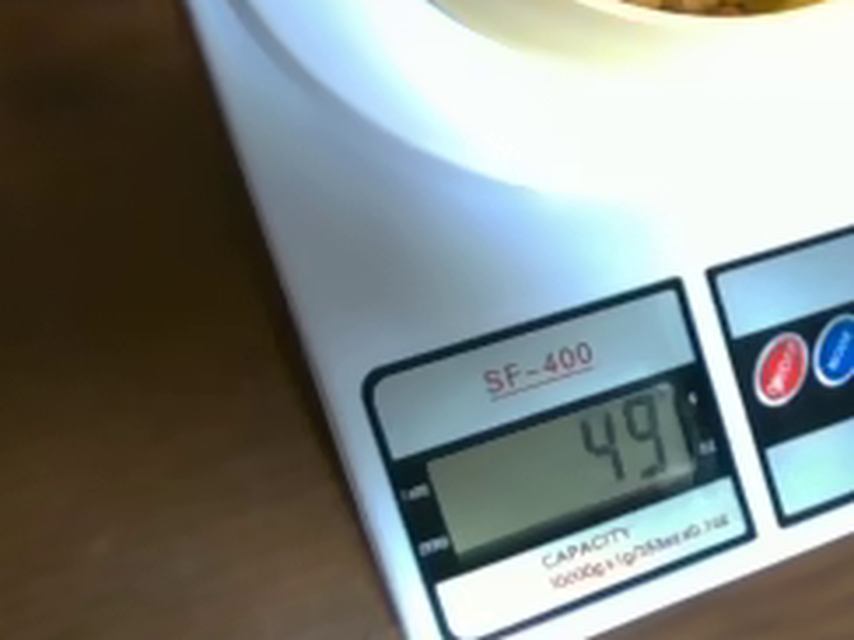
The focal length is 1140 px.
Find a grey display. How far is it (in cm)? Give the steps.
Location: (593, 456)
Opposite edges: (441, 507), (685, 430)
Apparent size = √((685 - 441)² + (507 - 430)²) = 256 px
Real size ≈ 5.1 cm
Distance from the camera = focal length × real size / apparent size = 1140 × 5.1 / 256 = 22.7 cm
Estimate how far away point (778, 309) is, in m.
0.235
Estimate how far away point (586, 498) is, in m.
0.222
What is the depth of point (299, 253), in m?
0.207
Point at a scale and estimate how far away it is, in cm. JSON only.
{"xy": [645, 274], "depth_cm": 22.5}
